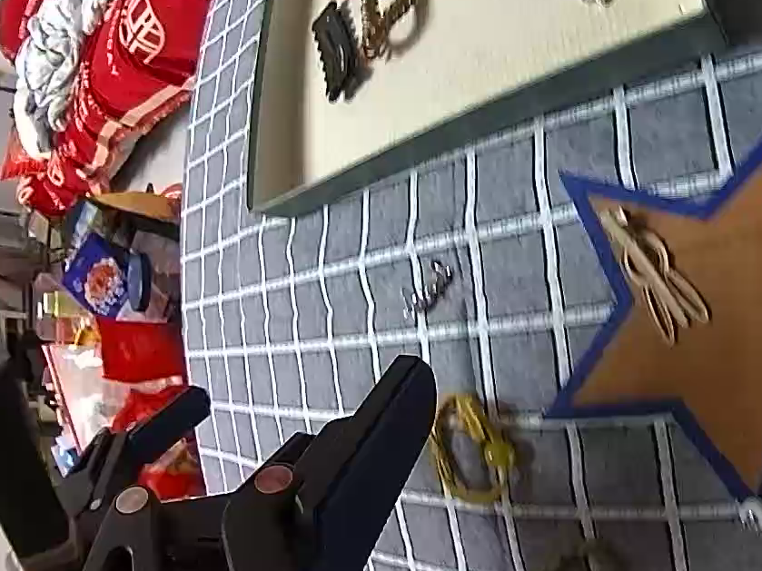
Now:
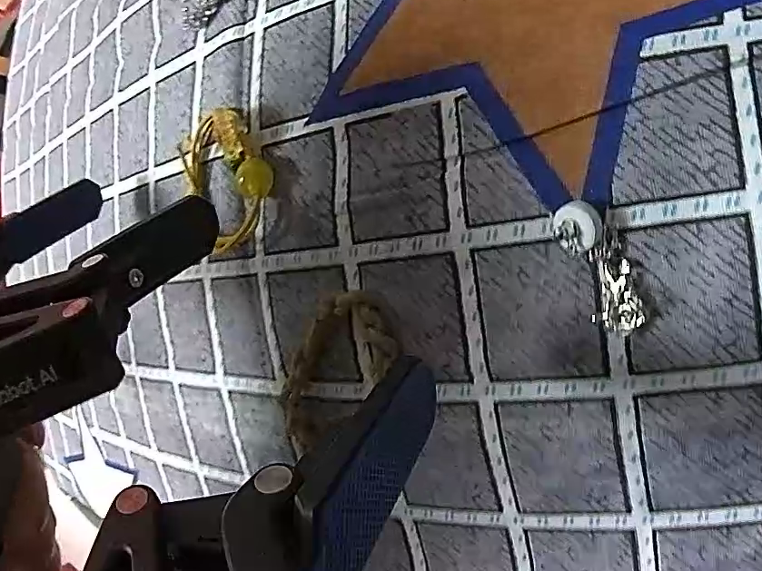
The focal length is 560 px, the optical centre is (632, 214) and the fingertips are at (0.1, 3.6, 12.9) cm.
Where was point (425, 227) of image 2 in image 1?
[645, 502]
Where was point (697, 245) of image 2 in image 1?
out of view
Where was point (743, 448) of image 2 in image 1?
out of view
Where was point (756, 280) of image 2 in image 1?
out of view
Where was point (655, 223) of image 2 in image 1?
out of view
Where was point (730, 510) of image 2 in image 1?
out of view
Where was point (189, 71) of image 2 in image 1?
[414, 347]
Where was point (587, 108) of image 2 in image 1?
out of view
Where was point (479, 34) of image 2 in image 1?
[680, 376]
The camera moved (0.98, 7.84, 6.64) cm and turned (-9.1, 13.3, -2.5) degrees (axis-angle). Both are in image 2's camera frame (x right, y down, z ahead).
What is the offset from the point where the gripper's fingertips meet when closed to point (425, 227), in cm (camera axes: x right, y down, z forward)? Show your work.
In image 1: (645, 502)
Lens distortion: too large to triangulate
Depth by eye: about 14.9 cm
Right of the camera: about -5.8 cm
Down from the camera: about 0.4 cm
From the fingertips = (right, down, depth) - fingertips = (-5.8, 0.4, 14.9) - (0.1, 3.6, 12.9) = (-5.9, -3.2, 2.0) cm
Would closing now pinch that exact spot? no
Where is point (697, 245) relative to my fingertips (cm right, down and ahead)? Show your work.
In image 1: out of view, so can't triangulate
Depth by eye: about 13.7 cm
Right of the camera = (x - centre x) * depth / focal length = (697 - 632) * 13.7 / 560 = 1.6 cm
Down from the camera = (y - centre y) * depth / focal length = (245 - 214) * 13.7 / 560 = 0.8 cm
From the fingertips = (right, down, depth) - fingertips = (1.6, 0.8, 13.7) - (0.1, 3.6, 12.9) = (1.5, -2.8, 0.8) cm
Would closing now pinch that exact spot? no
